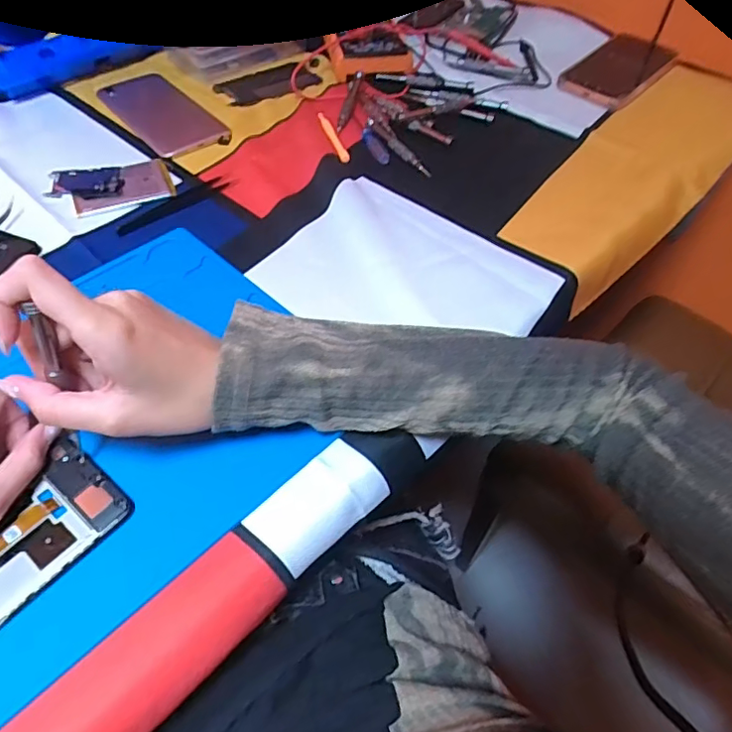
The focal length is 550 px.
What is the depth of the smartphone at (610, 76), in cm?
63.6
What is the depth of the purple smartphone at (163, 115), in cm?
54.9
